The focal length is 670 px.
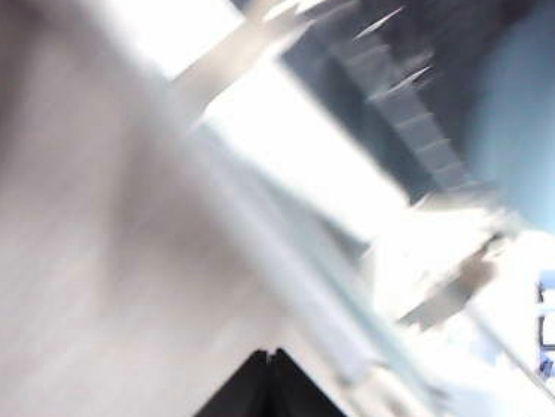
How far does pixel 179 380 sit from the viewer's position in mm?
271

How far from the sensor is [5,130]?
20.6cm

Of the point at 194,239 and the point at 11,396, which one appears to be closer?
the point at 11,396

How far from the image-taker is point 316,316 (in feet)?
0.684

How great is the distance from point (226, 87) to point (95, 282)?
0.086 m

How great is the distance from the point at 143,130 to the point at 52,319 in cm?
8.2

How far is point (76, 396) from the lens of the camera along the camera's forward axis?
0.223m

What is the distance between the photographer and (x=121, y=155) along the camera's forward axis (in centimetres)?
24.9

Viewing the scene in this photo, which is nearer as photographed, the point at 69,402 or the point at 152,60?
the point at 152,60

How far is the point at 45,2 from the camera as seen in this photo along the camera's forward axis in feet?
0.732

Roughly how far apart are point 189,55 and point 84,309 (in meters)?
0.095

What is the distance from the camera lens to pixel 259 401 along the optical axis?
106 mm

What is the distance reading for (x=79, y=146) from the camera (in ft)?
0.761

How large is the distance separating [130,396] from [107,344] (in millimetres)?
23

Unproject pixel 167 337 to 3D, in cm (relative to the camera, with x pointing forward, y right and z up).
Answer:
(26.6, -4.4, -5.1)

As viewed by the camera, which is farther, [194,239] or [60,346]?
[194,239]

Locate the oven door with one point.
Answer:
[273,174]

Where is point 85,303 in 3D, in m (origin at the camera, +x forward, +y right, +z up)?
(0.230, -0.066, -0.032)
